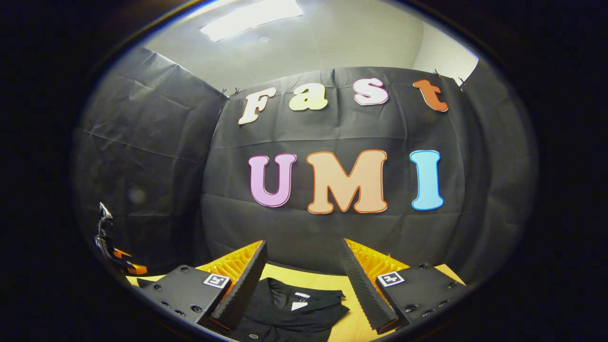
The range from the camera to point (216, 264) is 87 mm.
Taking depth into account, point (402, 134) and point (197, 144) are 1234 mm apart.
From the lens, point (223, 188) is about 898 mm away.
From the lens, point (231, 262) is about 95 mm away.
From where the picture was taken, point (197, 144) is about 887 mm away.
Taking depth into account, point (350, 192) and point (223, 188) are 737 mm apart.
